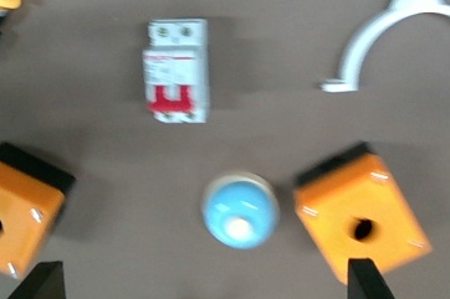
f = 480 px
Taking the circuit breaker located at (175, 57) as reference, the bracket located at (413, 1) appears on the right side in the photo.
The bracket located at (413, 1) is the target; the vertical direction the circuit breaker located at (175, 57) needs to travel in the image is up.
